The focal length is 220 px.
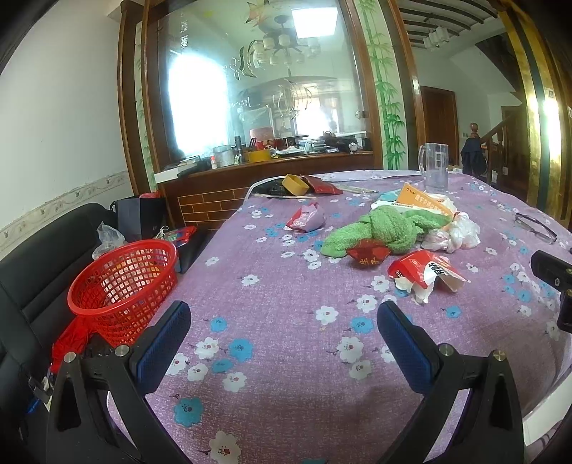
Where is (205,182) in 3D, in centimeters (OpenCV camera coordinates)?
(-41.7, -29.5, 108.2)

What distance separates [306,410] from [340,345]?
0.066 m

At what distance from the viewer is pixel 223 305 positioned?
9.28 inches

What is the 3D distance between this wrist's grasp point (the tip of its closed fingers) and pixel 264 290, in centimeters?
13.0

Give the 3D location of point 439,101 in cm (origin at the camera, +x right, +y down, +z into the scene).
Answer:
(330.6, -293.0, 311.7)

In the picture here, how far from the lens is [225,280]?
0.923 feet

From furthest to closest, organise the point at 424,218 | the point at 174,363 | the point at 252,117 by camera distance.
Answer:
the point at 252,117 → the point at 424,218 → the point at 174,363

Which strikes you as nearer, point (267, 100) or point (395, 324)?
point (395, 324)

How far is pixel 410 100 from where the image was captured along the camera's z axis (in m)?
0.838

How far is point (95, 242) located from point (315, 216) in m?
1.161

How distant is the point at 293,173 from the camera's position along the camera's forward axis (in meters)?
0.986

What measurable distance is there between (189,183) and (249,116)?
49.9 centimetres

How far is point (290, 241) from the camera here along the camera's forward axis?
365 mm

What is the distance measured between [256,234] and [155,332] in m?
0.342

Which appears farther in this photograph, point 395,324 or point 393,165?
point 393,165

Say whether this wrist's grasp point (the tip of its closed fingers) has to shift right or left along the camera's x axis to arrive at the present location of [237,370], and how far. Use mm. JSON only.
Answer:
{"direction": "left", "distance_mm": 39}

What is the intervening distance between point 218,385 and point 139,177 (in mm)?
1534

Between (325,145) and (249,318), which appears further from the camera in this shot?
(325,145)

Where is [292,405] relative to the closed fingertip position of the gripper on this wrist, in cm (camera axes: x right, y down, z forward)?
(0.6, 8.3, -0.8)

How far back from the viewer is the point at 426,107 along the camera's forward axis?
3.286 metres

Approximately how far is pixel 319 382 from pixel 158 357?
0.394 feet

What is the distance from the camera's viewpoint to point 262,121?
42.43 inches

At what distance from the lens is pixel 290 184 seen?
59.6 centimetres

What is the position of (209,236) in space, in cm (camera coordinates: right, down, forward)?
(-39.7, -0.9, 112.3)

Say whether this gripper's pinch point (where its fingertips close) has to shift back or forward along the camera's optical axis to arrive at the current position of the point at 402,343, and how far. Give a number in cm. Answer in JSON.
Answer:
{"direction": "back", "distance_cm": 5.3}

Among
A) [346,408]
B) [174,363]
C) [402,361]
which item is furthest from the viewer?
[174,363]

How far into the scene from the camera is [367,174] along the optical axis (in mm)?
758
